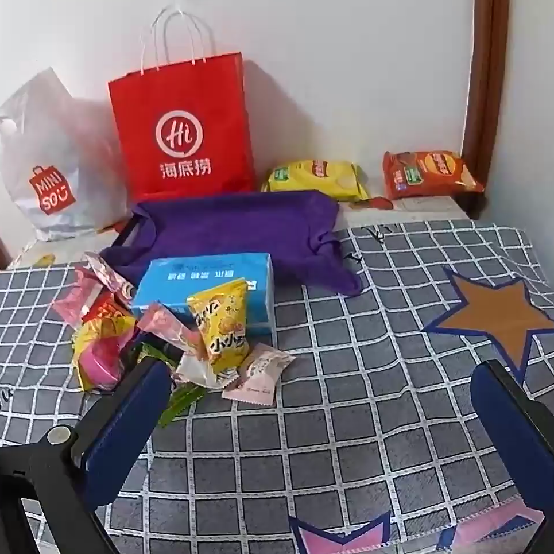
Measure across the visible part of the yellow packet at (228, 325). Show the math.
Actual span: about 7.8 cm
Edge pixels: (214, 287), (241, 361)
Span in the image = sqrt((241 - 214)^2 + (361 - 287)^2) = 79 px
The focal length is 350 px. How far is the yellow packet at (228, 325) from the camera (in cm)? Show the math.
Depth = focal length * actual span / span in the image = 350 * 7.8 / 79 = 34.6 cm
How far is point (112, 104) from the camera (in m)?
0.481
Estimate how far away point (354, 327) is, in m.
0.391
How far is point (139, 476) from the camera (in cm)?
24.0
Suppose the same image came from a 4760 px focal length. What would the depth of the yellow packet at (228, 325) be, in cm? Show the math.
Depth = focal length * actual span / span in the image = 4760 * 7.8 / 79 = 470.0 cm
